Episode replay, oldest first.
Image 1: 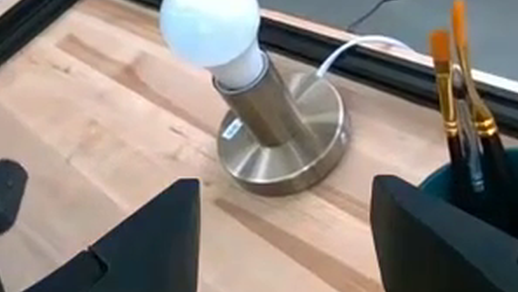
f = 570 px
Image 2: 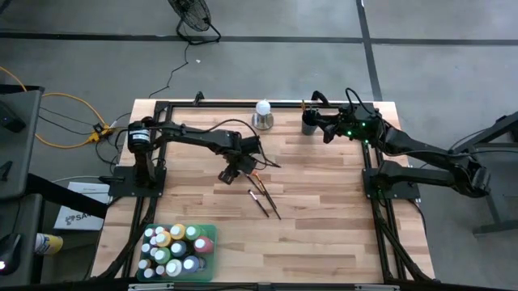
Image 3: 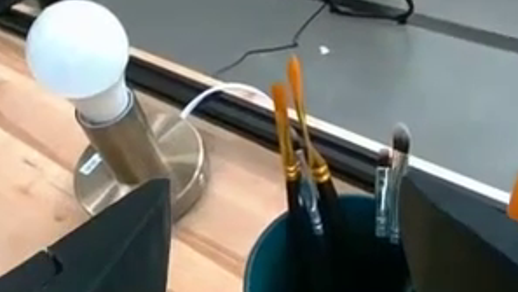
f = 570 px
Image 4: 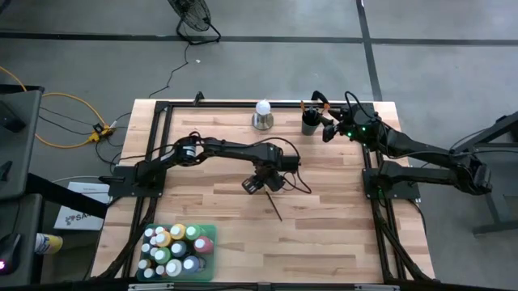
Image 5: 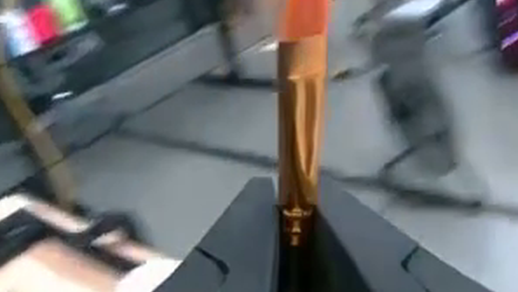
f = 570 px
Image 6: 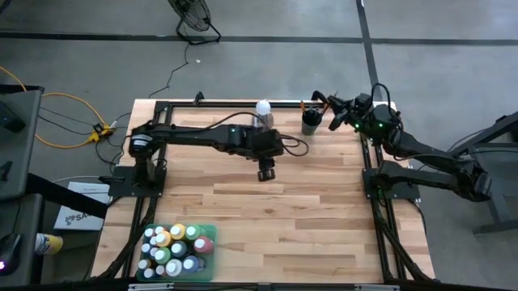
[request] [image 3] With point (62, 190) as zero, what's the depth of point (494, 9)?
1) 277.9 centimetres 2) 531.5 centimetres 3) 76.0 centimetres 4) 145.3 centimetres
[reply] 4)
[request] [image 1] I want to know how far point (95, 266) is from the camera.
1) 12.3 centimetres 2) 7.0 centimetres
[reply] 2)
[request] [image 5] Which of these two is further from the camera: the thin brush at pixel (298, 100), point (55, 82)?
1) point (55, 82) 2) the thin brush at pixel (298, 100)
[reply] 1)
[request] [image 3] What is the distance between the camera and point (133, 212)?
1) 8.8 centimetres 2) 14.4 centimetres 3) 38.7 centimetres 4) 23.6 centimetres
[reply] 1)
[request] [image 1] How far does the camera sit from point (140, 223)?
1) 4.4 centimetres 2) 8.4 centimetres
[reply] 2)
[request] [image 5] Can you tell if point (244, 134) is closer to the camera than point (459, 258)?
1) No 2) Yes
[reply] 1)
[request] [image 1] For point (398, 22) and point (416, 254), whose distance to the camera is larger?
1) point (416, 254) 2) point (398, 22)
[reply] 2)
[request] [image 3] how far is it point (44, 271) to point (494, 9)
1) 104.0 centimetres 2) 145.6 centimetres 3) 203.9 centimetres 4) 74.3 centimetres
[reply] 3)
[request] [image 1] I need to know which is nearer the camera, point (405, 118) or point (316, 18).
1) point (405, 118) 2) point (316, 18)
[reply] 1)
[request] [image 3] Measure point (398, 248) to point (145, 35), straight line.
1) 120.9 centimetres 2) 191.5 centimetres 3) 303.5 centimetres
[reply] 2)
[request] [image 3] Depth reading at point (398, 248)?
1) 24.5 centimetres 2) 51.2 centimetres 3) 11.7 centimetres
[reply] 1)
